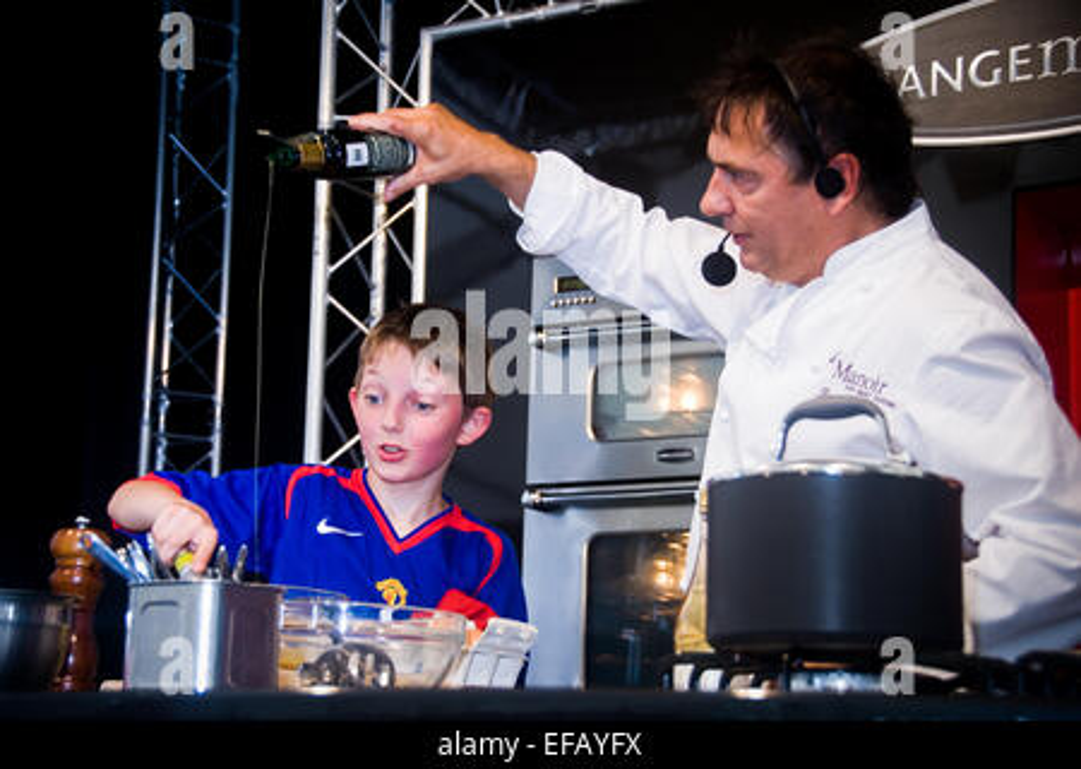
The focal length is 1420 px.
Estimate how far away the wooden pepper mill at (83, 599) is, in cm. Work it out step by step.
Edges: (79, 517), (71, 690)
Actual span ~ 20.8 cm
Apparent span = sqrt((79 - 71)**2 + (690 - 517)**2) = 173 px
Depth = focal length * actual span / apparent span = 1420 * 20.8 / 173 = 170.7 cm
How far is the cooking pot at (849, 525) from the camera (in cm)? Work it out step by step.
Edges: (704, 528), (963, 527)
Actual span ~ 18.0 cm
Apparent span = sqrt((963 - 704)**2 + (528 - 527)**2) = 259 px
Depth = focal length * actual span / apparent span = 1420 * 18.0 / 259 = 98.7 cm
